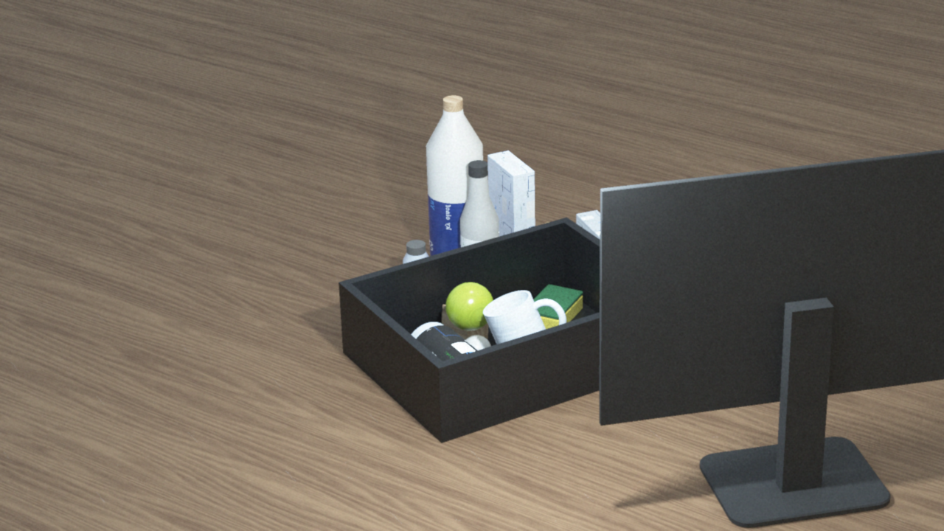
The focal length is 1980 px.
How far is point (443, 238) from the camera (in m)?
3.10
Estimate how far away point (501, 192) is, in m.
3.17
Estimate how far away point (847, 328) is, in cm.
252.8
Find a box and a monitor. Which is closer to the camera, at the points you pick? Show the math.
Box: pixel (511, 192), depth ≈ 313.8 cm
Monitor: pixel (774, 314), depth ≈ 249.5 cm
Comparison: 249.5 < 313.8
Closer to the camera: monitor
